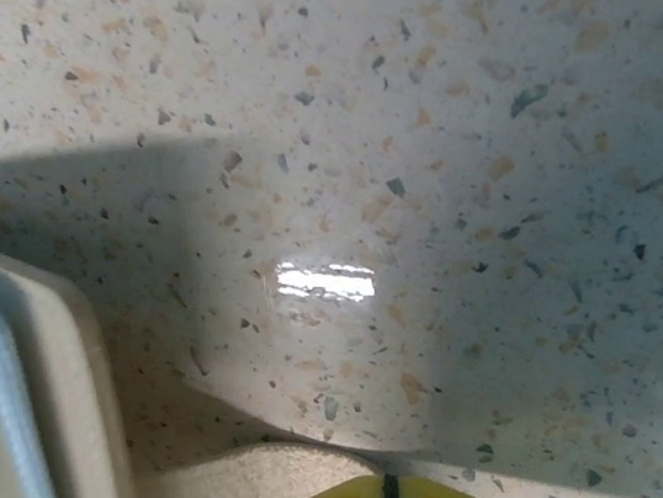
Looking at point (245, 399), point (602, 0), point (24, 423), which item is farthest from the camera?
point (245, 399)

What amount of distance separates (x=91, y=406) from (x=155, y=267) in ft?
0.085

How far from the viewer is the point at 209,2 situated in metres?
0.083

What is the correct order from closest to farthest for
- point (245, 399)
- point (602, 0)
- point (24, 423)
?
point (602, 0), point (24, 423), point (245, 399)

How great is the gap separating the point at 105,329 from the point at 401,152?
70 mm

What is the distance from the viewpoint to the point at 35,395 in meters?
0.089

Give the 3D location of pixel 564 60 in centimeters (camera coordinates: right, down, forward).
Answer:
(2.9, -2.3, 6.9)

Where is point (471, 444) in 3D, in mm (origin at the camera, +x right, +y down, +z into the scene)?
(24, 34, 95)

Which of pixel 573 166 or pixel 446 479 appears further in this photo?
pixel 446 479

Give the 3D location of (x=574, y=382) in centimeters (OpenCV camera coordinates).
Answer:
(3.8, 2.1, 8.4)

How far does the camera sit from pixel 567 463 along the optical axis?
8.9 cm

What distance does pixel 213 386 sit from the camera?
0.360 feet

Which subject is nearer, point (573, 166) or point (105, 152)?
point (573, 166)

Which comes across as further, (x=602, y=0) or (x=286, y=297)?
(x=286, y=297)

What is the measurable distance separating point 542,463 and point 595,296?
1.27 inches

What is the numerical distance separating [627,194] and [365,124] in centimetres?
3.7

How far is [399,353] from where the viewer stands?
3.65 inches

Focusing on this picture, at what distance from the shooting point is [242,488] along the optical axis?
11.3 centimetres

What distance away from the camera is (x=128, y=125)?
0.095 metres

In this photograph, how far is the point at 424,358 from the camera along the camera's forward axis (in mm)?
92

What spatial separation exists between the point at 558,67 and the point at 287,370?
6.6 cm

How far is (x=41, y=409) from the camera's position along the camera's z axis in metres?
0.090
